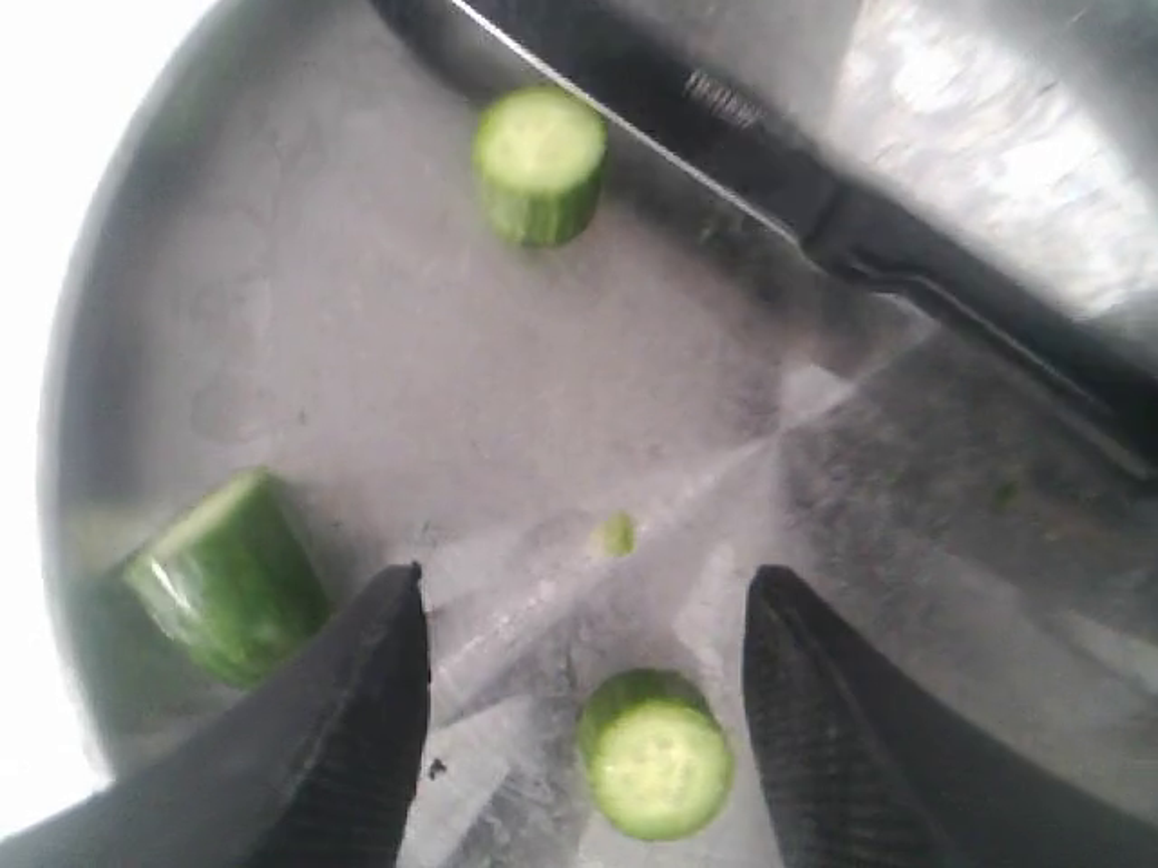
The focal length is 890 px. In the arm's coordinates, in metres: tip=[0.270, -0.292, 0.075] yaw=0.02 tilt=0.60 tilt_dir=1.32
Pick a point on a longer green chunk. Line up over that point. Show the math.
Longer green chunk: pixel (227, 575)
Where the gripper would land: (544, 621)
Gap right in the image ≈ -0.051 m
Gap up in the image ≈ 0.008 m
Image right, in the arm's axes = (cos(yaw), sin(yaw)) = (cos(0.02), sin(0.02)) = (1.000, 0.020)
Image up, in the arm's axes = (-sin(yaw), cos(yaw)) = (-0.020, 1.000)
Move = gap right * image right + gap up * image up = -0.051 * (1.000, 0.020) + 0.008 * (-0.020, 1.000) = (-0.051, 0.007) m
Goal = tip + move = (0.270, -0.292) + (-0.051, 0.007) = (0.219, -0.285) m
Distance to move = sqrt((-0.051)^2 + 0.007^2) = 0.051 m
Lined up before moving (within 0.02 m)? 0.051 >= 0.02, so no
